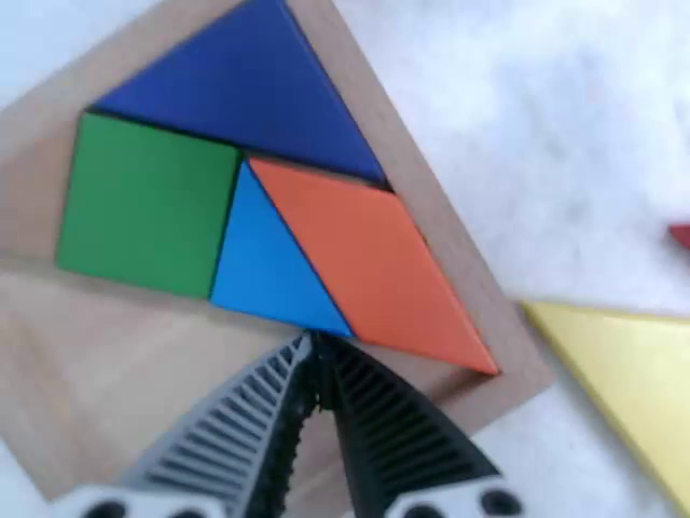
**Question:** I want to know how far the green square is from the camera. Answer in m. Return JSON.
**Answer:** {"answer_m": 0.114}

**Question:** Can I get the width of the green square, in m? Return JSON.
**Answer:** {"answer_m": 0.037}

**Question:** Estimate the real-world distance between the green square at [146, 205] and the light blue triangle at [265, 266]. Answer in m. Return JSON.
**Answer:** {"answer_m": 0.031}

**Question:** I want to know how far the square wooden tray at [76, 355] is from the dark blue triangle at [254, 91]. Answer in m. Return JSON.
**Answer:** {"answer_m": 0.080}

